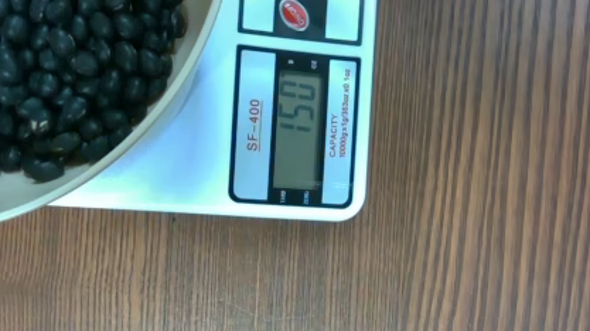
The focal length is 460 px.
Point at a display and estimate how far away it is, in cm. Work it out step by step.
Position in the image: (296, 161)
Opposite edges: (296, 189), (298, 73)
Size in the image = √((298 - 296)² + (189 - 73)²) = 116 px
True size ≈ 5.1 cm
Distance = focal length × true size / size in the image = 460 × 5.1 / 116 = 20.2 cm
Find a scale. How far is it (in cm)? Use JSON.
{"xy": [258, 154], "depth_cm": 19.9}
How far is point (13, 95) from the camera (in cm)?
16.0
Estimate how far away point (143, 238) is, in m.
0.218
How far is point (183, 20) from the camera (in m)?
0.171
